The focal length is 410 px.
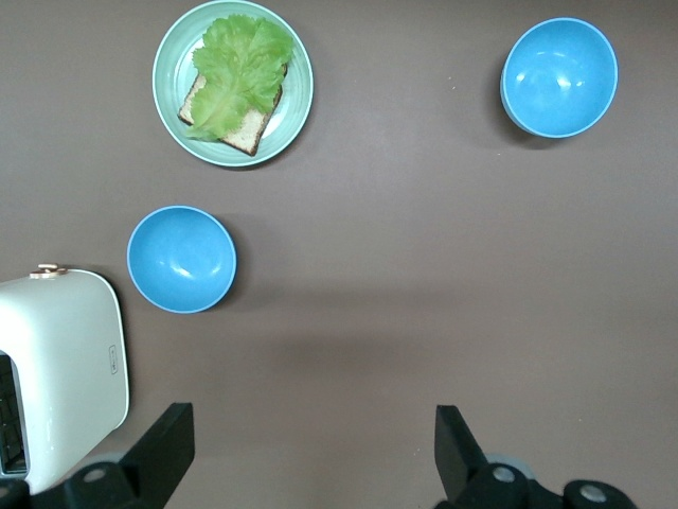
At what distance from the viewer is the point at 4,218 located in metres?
0.550

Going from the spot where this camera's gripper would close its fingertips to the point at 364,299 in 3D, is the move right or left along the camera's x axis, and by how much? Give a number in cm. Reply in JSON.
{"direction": "right", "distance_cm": 4.1}

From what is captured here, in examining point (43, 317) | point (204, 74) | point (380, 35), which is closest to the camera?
point (43, 317)

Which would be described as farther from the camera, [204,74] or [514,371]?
[514,371]

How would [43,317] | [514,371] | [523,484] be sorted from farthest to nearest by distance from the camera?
[514,371] → [43,317] → [523,484]

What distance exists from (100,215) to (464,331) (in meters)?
0.521

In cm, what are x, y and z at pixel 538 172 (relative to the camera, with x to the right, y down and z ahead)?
(26.0, -11.5, 54.1)

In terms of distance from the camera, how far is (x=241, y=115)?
1.662 feet

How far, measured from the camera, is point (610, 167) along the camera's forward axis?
54.0 centimetres

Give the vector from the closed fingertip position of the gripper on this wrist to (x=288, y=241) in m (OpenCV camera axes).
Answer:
(-0.062, -0.086, 0.389)

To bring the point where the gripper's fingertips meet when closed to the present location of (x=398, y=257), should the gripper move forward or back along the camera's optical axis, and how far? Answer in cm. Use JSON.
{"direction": "forward", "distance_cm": 39.2}

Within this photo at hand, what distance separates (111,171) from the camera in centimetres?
54.1

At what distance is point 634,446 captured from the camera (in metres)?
0.593

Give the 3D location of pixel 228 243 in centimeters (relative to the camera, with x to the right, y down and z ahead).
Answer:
(-14.7, -2.0, 53.0)

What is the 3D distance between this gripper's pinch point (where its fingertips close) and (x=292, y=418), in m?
0.459

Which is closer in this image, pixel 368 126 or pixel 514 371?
pixel 368 126

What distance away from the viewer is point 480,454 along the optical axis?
0.383 feet

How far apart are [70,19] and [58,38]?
2.8 cm

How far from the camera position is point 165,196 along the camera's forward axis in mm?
546

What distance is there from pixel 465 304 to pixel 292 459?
335mm

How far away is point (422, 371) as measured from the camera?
0.578 m

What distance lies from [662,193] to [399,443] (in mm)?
497

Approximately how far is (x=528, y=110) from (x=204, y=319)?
510 mm

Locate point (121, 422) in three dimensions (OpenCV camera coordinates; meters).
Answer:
(-0.306, 0.226, 0.563)

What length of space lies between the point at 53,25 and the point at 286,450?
64.4cm

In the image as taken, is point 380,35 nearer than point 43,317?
No

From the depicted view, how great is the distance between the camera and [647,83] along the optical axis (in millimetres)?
525
